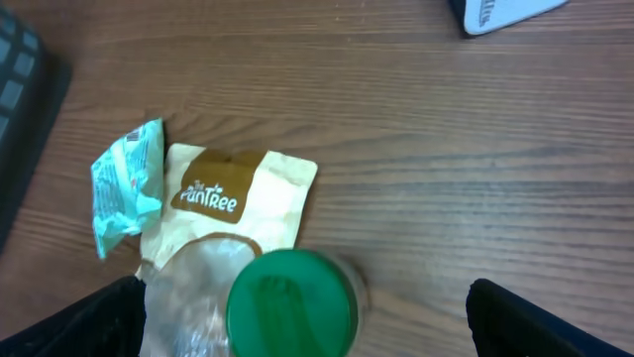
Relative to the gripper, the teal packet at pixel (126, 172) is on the left.
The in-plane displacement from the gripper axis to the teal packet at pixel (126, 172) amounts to 157 mm to the left and 35 mm down.
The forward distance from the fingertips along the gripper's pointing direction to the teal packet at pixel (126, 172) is 170 mm.
